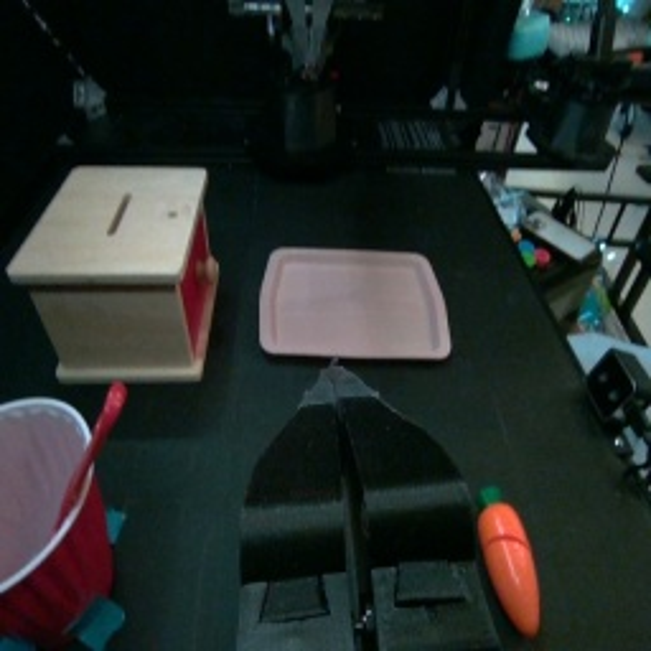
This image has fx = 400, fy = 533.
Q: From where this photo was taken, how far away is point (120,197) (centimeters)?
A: 38.0 cm
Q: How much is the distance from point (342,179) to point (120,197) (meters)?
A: 0.327 m
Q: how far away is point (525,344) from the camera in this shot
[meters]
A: 0.431 m
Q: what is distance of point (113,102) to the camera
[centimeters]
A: 72.5 cm
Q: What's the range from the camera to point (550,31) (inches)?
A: 28.0 in
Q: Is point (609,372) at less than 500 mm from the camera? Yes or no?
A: yes
